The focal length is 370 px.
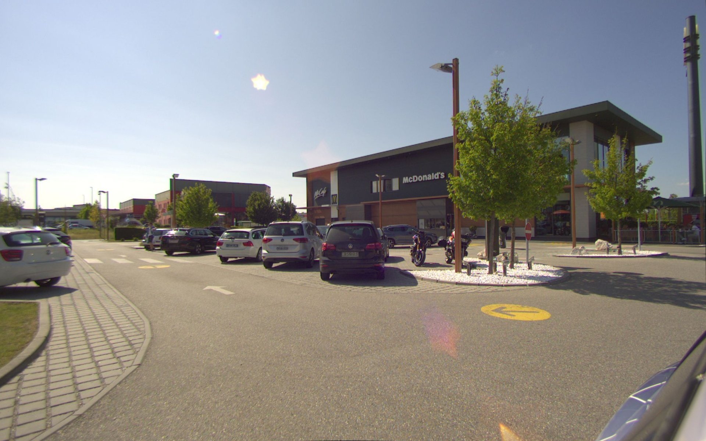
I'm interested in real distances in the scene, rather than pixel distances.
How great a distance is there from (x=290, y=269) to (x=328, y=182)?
39.8 meters

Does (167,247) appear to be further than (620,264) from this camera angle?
Yes

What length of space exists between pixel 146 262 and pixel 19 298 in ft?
26.7

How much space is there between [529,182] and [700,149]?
120 ft

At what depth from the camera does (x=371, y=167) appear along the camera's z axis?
44.7 m

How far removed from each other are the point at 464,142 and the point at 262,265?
27.8 feet

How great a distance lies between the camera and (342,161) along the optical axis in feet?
152

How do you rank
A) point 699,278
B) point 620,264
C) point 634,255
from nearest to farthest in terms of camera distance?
point 699,278, point 620,264, point 634,255

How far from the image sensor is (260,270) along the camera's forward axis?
1217cm

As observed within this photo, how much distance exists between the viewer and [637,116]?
28.5 meters

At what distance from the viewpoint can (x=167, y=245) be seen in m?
19.5

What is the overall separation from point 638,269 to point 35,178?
45263 mm

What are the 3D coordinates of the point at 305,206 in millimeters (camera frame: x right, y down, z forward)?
(-6315, -1361, 53259)

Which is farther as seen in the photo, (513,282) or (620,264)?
(620,264)

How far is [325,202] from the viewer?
52.1m

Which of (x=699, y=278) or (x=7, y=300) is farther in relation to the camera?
(x=699, y=278)

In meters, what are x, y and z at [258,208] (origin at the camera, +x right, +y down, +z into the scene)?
(-13.44, -1.16, 54.79)

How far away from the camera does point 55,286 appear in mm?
9035

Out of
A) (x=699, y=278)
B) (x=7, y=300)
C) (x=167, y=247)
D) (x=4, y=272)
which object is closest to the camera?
(x=7, y=300)

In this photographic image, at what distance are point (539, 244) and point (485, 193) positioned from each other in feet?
63.0

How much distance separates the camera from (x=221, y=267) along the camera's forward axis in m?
13.3

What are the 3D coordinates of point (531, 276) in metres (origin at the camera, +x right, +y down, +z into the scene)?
(4.50, 1.43, 8.97)

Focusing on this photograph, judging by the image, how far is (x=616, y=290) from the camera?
7622 millimetres
